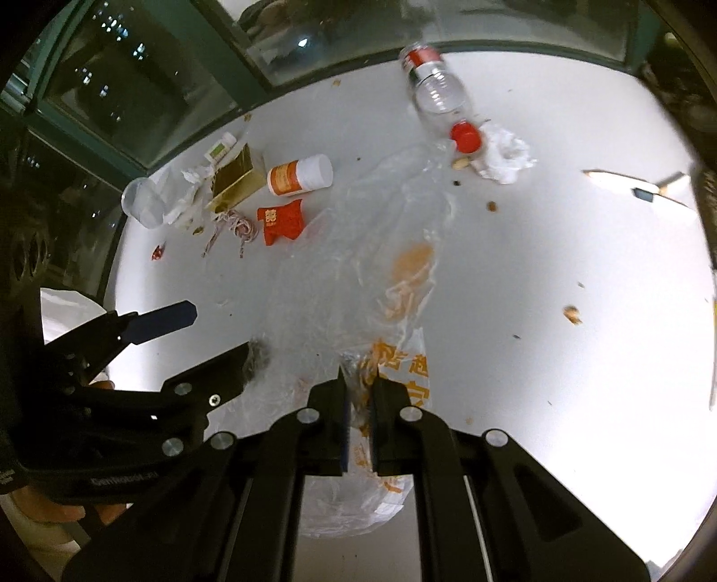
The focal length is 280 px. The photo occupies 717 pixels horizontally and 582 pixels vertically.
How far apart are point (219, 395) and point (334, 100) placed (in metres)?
0.442

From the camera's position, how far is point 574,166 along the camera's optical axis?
20.3 centimetres

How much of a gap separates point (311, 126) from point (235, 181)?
14.4 cm

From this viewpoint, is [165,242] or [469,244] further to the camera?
[165,242]

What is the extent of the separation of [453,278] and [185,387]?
20.8cm

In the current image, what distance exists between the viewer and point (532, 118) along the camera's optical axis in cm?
23.4

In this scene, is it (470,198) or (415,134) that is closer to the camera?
(470,198)

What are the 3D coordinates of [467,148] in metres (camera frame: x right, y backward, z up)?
(0.110, -0.226, 0.146)

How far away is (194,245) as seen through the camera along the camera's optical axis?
0.369 metres

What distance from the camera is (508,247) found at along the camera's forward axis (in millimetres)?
213

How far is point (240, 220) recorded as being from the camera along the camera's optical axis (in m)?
0.318

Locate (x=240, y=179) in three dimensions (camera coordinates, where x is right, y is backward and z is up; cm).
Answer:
(-15.3, -31.8, 15.5)

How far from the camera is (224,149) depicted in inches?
16.02

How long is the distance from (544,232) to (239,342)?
0.332 meters

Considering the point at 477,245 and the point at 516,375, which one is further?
the point at 477,245

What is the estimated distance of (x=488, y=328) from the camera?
7.95 inches

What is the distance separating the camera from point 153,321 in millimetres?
145

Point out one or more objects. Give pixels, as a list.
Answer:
- clear plastic bag (359, 269)
